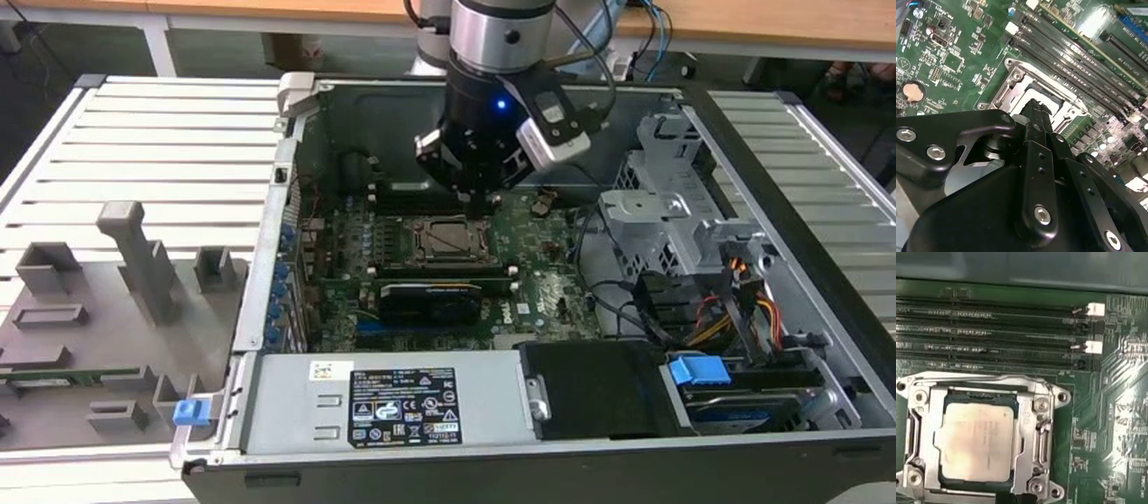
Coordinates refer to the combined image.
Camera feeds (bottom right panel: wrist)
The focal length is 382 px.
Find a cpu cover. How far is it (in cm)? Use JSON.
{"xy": [1044, 437], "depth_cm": 21.4}
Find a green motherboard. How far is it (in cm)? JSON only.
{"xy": [1138, 419], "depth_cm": 22.2}
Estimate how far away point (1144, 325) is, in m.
0.223
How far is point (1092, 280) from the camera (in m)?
0.209
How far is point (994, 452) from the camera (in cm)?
21.3
